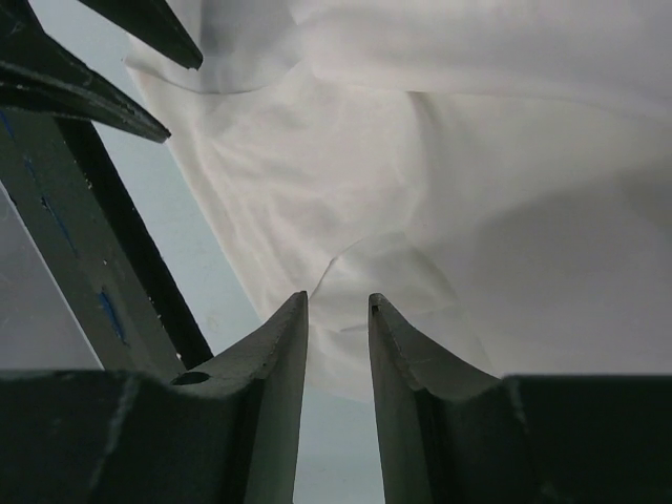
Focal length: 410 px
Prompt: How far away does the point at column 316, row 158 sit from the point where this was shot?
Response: Approximately 0.177 meters

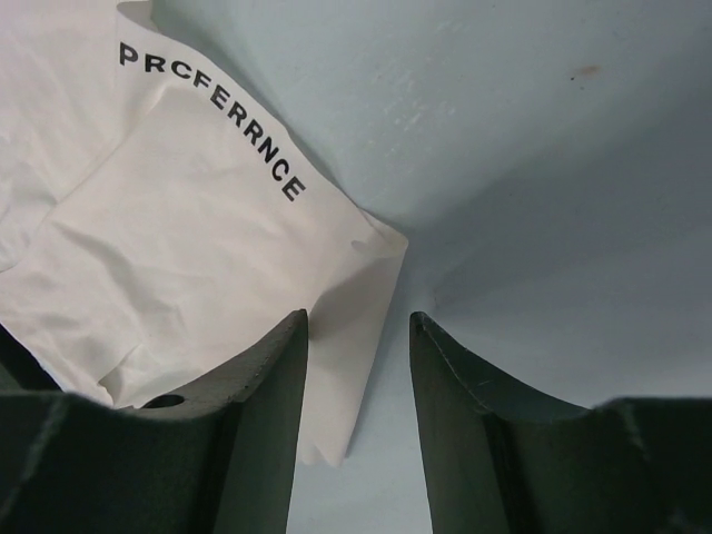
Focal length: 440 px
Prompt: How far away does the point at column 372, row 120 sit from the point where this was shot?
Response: Approximately 0.135 meters

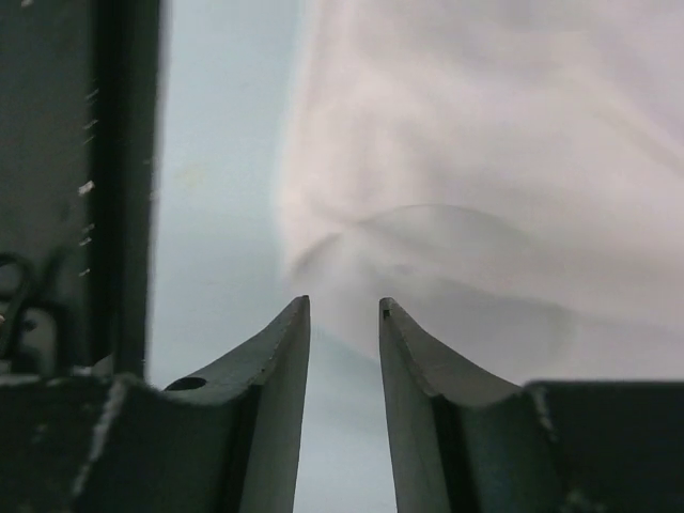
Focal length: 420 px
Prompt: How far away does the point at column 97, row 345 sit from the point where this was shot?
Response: Approximately 0.236 meters

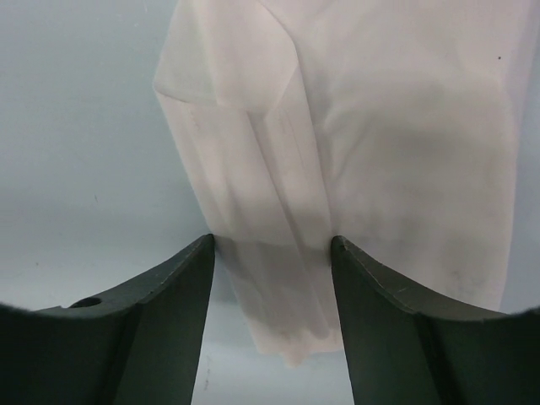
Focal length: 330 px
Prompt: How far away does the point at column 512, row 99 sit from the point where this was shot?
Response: Approximately 0.132 meters

